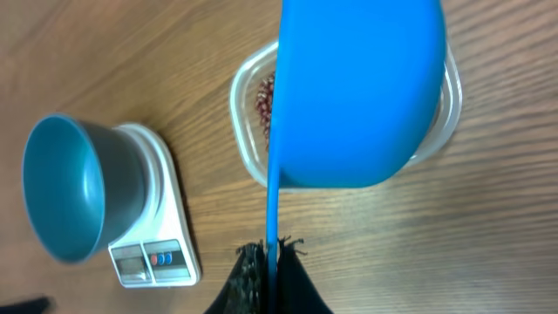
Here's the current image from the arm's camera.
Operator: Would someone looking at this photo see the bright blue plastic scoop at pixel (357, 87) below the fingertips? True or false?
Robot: False.
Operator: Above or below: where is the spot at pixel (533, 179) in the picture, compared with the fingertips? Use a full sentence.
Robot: In the picture, the spot at pixel (533, 179) is above the fingertips.
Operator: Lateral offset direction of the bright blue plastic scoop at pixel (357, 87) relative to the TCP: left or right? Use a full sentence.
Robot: To center on the bright blue plastic scoop at pixel (357, 87), the arm must translate right.
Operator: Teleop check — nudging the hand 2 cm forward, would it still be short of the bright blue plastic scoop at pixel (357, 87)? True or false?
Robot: False
